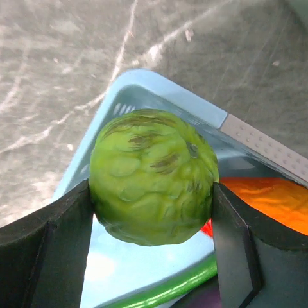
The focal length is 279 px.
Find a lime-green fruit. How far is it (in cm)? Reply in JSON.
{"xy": [152, 176], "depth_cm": 12.0}
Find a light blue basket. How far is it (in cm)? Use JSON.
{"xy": [159, 90], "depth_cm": 15.6}
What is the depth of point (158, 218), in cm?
12.2
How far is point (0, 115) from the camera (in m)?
0.246
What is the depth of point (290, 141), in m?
0.242
